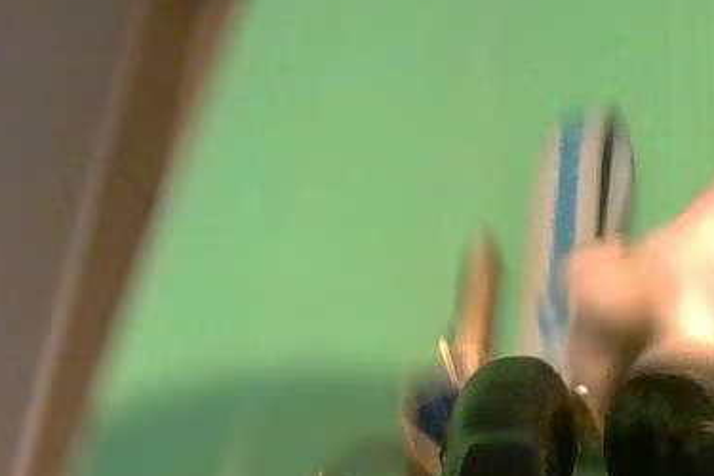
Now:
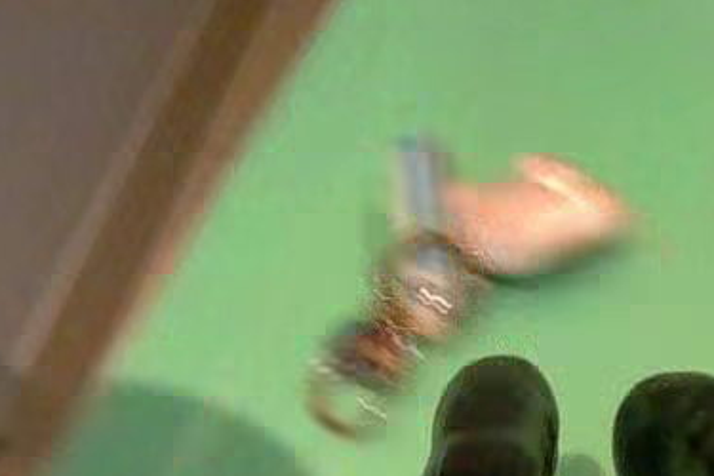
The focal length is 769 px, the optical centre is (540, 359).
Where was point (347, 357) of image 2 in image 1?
moved
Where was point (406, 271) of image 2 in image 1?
moved
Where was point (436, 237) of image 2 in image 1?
moved
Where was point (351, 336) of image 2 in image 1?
moved
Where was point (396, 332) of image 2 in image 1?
moved
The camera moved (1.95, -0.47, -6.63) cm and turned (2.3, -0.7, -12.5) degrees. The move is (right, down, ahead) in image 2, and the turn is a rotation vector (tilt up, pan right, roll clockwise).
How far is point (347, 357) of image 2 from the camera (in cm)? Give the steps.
Match in image 1: it moved, so can't triangulate
Depth ≈ 19.5 cm
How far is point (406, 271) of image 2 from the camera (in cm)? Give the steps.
Match in image 1: it moved, so can't triangulate
Depth ≈ 19.4 cm
